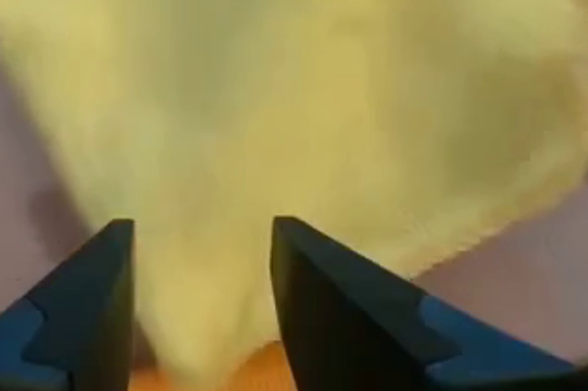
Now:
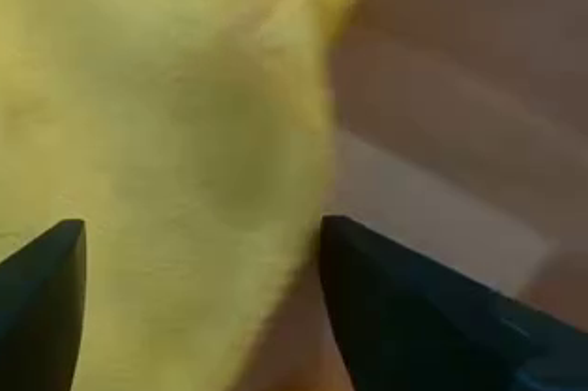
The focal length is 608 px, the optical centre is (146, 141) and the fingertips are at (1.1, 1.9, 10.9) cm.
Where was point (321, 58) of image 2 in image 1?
out of view
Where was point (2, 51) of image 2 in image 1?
out of view
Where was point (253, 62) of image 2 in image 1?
[572, 83]
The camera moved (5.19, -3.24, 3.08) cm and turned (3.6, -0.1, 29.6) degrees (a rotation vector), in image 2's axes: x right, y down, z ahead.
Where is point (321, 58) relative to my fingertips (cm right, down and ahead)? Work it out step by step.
In image 1: out of view, so can't triangulate
Estimated depth ≈ 10.6 cm
Right of the camera = (x - centre x) × depth / focal length = (321 - 146) × 10.6 / 608 = 3.1 cm
Down from the camera = (y - centre y) × depth / focal length = (58 - 141) × 10.6 / 608 = -1.4 cm
From the fingertips = (right, down, depth) - fingertips = (3.1, -1.4, 10.6) - (1.1, 1.9, 10.9) = (2.0, -3.3, -0.3) cm
Between the fingers? no
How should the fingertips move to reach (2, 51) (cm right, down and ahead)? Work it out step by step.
In image 1: out of view, so can't triangulate
Estimated depth ≈ 12.7 cm
Right of the camera = (x - centre x) × depth / focal length = (2 - 146) × 12.7 / 608 = -3.0 cm
Down from the camera = (y - centre y) × depth / focal length = (51 - 141) × 12.7 / 608 = -1.9 cm
From the fingertips = (right, down, depth) - fingertips = (-3.0, -1.9, 12.7) - (1.1, 1.9, 10.9) = (-4.1, -3.8, 1.8) cm
Between the fingers? no
